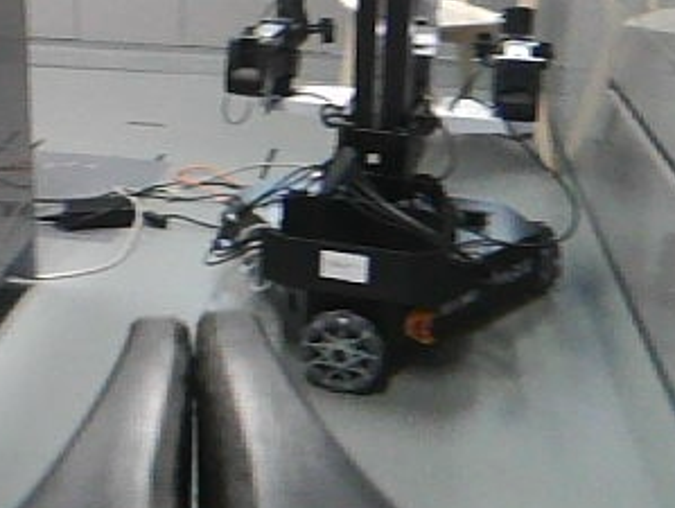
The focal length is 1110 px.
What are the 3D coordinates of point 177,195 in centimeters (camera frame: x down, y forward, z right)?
(-14.7, 287.7, -41.3)

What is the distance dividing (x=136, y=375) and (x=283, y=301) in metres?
2.23

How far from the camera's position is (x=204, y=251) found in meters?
2.53

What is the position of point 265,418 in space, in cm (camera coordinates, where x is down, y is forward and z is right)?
(1.4, 9.5, -0.6)

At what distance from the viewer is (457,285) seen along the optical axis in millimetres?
2082

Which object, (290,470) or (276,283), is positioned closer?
(290,470)

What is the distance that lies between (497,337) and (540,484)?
46.4cm

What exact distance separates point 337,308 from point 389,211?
0.657ft

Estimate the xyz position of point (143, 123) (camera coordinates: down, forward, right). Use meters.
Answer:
(-0.408, 3.477, -0.610)

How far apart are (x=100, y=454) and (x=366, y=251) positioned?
1.92 meters

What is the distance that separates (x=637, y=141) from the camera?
2.17 meters

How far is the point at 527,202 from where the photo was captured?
3.00 metres

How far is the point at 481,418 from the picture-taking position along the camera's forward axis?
1.97 meters

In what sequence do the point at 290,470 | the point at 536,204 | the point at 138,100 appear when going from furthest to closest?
the point at 138,100 > the point at 536,204 > the point at 290,470

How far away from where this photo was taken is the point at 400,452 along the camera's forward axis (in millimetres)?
1859

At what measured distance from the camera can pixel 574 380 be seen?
83.40 inches

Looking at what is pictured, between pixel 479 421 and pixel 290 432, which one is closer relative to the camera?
pixel 290 432

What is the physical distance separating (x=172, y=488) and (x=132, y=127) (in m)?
3.42

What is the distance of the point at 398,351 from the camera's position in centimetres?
210.1

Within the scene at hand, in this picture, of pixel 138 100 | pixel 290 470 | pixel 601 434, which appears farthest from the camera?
pixel 138 100

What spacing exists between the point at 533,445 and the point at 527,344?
0.35m

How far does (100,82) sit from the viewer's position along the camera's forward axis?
388.9cm
